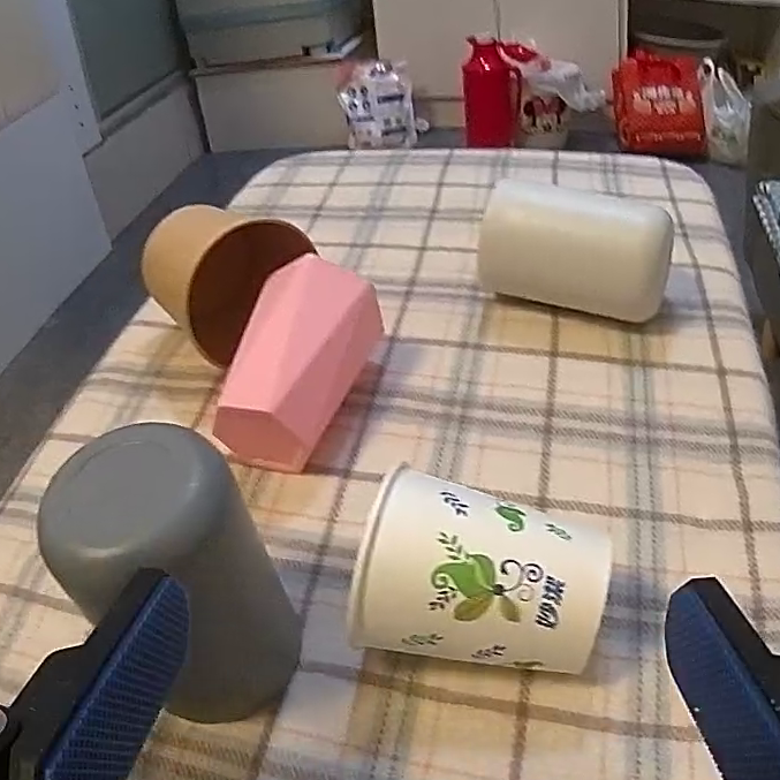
Input: Viewed from the camera, which direction does the cream cup at pixel (573, 250) move if it trades places with the pink faceted cup at pixel (298, 365): right or left?
Output: left
Input: Looking at the front of a transparency of this image, is the pink faceted cup at pixel (298, 365) on the left or right of the cream cup at pixel (573, 250)?
Output: left
